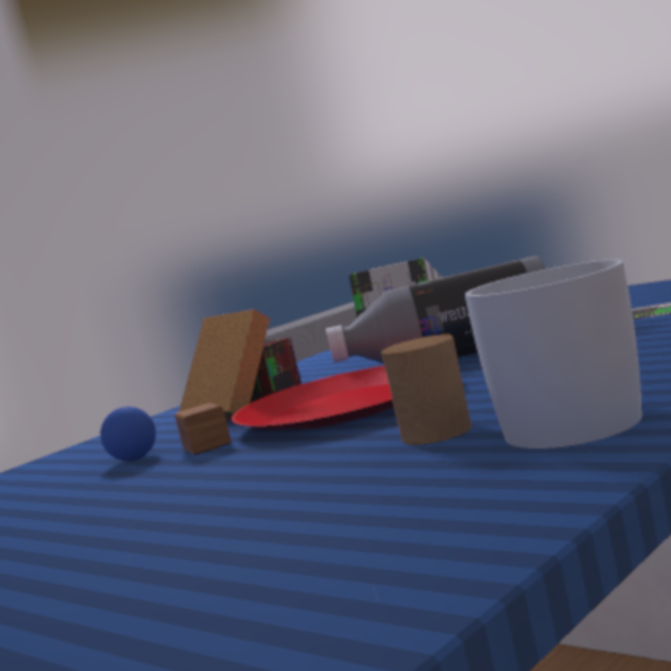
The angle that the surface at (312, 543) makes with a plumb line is 90 degrees.
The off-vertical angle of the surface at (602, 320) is 1 degree.
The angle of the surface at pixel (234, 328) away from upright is 37 degrees.
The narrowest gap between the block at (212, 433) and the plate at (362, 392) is 6 millimeters.
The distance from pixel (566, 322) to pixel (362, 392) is 288 millimeters.
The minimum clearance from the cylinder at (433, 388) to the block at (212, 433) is 153 millimeters.
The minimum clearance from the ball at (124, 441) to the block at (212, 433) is 19 millimeters.
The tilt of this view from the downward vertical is 84 degrees.
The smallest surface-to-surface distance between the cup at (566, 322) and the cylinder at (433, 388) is 24 millimeters.
